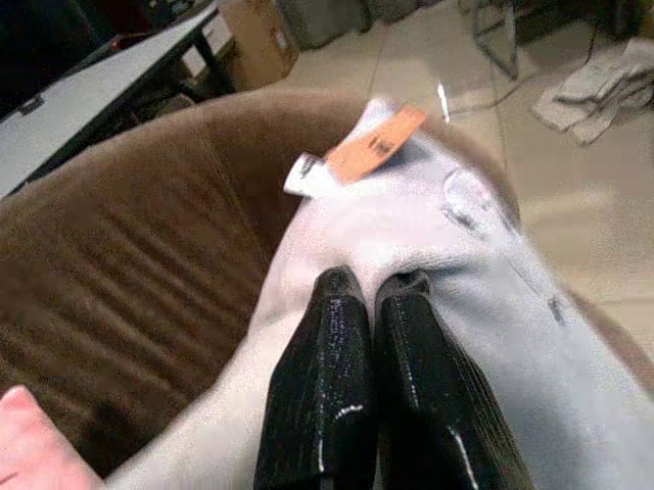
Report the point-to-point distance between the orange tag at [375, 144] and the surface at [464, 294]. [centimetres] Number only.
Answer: 9
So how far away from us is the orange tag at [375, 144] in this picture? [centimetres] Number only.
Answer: 18
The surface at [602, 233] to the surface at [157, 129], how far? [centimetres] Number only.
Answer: 88
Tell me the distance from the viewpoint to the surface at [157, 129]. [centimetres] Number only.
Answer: 50
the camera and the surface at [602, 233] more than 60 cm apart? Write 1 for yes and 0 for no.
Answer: 1
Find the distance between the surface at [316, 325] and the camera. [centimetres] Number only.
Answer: 7
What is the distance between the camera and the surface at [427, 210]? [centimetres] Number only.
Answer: 14
